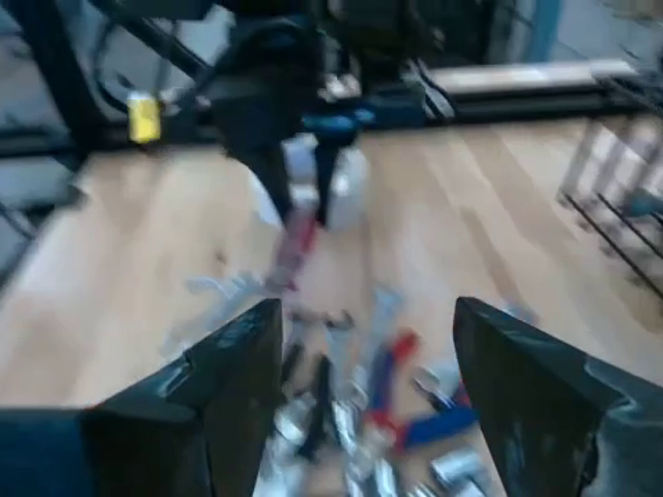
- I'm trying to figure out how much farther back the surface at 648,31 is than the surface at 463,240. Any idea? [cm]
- 243.9 cm
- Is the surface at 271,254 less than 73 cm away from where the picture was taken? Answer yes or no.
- yes
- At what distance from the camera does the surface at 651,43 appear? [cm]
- 267.9 cm
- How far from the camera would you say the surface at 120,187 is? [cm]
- 49.4 cm
